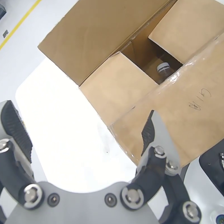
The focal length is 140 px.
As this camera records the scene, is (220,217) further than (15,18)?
No

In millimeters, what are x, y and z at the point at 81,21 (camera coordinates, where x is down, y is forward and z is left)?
(-173, 239, 55)

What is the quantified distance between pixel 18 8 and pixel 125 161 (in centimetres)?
270.5

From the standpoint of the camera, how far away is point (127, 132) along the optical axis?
25.9cm

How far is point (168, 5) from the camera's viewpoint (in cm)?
29.0

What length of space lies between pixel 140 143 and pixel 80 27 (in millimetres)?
243

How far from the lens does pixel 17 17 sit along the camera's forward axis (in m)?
1.73

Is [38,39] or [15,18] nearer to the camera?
[38,39]

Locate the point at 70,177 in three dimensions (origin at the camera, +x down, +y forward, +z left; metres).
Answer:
(0.221, 0.442, 0.136)

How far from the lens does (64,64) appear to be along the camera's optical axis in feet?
0.86

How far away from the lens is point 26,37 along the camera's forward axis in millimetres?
1575

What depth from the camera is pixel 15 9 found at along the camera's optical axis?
1.78 meters

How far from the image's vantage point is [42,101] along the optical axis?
1.745 ft

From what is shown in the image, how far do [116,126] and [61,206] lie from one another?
215mm

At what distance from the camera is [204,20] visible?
10.44 inches

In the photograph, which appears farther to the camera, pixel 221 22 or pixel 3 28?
pixel 3 28

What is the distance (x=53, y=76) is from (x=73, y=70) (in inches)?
12.36

